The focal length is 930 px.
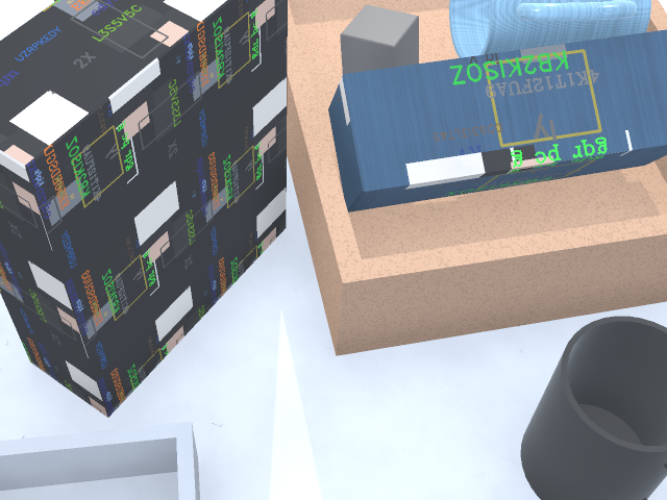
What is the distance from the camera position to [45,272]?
411mm

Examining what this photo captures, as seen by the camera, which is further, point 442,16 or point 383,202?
point 442,16

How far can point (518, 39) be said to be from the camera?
564 mm

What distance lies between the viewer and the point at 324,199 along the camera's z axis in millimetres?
515

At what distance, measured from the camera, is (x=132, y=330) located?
1.592 feet

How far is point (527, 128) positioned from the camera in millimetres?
540

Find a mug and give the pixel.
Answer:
(535, 31)

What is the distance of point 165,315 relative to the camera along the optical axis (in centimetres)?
50.9

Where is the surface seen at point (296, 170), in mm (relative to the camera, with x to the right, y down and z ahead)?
(-24, -51, 595)

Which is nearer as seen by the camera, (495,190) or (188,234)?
(188,234)

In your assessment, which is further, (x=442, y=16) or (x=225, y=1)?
(x=442, y=16)

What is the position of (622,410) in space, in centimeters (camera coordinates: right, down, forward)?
(16.0, 8.9, 51.6)

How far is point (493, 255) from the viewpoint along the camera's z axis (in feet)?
1.631

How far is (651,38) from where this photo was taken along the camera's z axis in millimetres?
555

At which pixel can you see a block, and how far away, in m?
(379, 40), 0.601 m

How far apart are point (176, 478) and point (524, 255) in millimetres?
219

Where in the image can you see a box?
[500, 120]

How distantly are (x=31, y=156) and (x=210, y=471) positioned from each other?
21.8 cm

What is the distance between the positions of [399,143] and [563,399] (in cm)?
17.5

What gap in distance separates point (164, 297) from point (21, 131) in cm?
16.0
